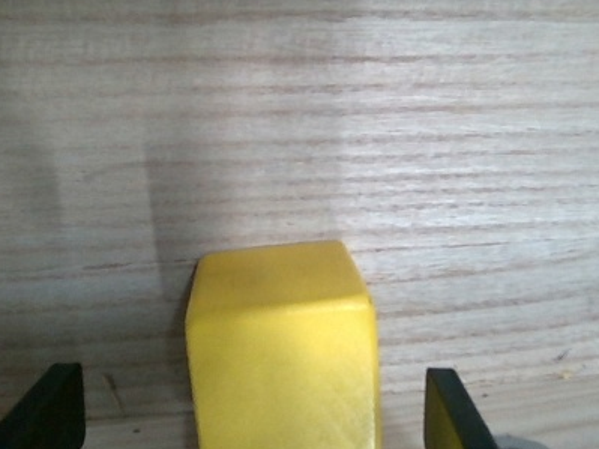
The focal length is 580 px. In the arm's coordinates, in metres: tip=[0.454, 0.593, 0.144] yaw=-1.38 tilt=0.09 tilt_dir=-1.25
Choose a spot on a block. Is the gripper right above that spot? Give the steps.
Block: pixel (284, 359)
Spot straight below the gripper: (259, 382)
Error right in the image ≈ 0.007 m
Error up in the image ≈ 0.013 m
Image right, in the arm's axes = (cos(yaw), sin(yaw)) = (cos(-1.38), sin(-1.38)) = (0.190, -0.982)
Image up, in the arm's axes = (-sin(yaw), cos(yaw)) = (0.982, 0.190)
Move = error right × image right + error up × image up = 0.007 × (0.190, -0.982) + 0.013 × (0.982, 0.190) = (0.014, -0.004) m
New position = tip + move = (0.454, 0.593) + (0.014, -0.004) = (0.468, 0.589) m
Length of the move = √(0.014² + (-0.004)²) = 0.015 m
Lined up (within 0.02 m)? 0.015 < 0.02, so yes
